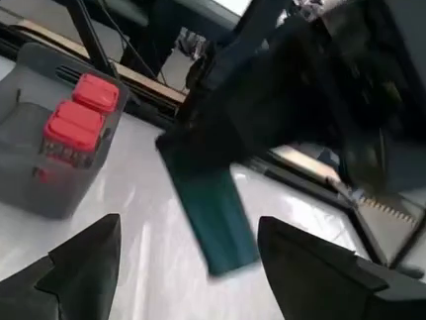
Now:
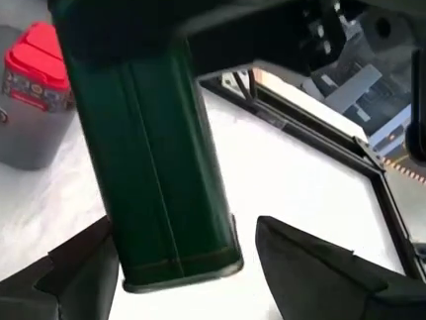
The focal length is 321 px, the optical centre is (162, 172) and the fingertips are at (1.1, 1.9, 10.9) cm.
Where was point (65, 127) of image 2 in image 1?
[89, 179]
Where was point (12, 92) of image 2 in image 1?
[47, 154]
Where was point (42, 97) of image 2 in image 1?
[71, 157]
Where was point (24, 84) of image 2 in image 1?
[58, 148]
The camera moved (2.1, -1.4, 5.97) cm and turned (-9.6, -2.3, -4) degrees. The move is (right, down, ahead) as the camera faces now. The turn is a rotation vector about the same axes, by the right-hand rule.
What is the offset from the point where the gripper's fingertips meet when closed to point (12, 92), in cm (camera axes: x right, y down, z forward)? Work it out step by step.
Same point in image 1: (47, 154)
Lens distortion: small
With the camera's turn undone = (47, 154) rotated by (9.6, 2.3, 4) degrees = (62, 92)
Disparity in x = 62 - 12 = 50 px
Pixels from centre = 62 - 162 = -100 px
Depth = (focal length · move right - pixels from centre · move ahead) / disparity = (321 · 2.1 - (-100) · 5.97) / 50 = (674.1 - (-597)) / 50 = 1271.1 / 50 = 25.4 cm
Right of the camera = (x - centre x) · depth / focal length = (12 - 162) · 25.4 / 321 = -11.9 cm
Down from the camera = (y - centre y) · depth / focal length = (92 - 172) · 25.4 / 321 = -6.3 cm
From the fingertips = (right, down, depth) - fingertips = (-11.9, -6.3, 25.4) - (1.1, 1.9, 10.9) = (-13.0, -8.2, 14.5) cm
Between the fingers? no
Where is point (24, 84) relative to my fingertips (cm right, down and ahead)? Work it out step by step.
Same point in image 1: (58, 148)
Lens distortion: small
With the camera's turn undone = (58, 148) rotated by (9.6, 2.3, 4) degrees = (73, 86)
Disparity in x = 73 - 24 = 49 px
Pixels from centre = 73 - 162 = -89 px
Depth = (focal length · move right - pixels from centre · move ahead) / disparity = (321 · 2.1 - (-89) · 5.97) / 49 = (674.1 - (-531.33)) / 49 = 1205.43 / 49 = 24.6 cm
Right of the camera ≈ -10.7 cm
Down from the camera ≈ -6.7 cm
From the fingertips = (right, down, depth) - fingertips = (-10.7, -6.7, 24.6) - (1.1, 1.9, 10.9) = (-11.8, -8.6, 13.7) cm
Between the fingers? no
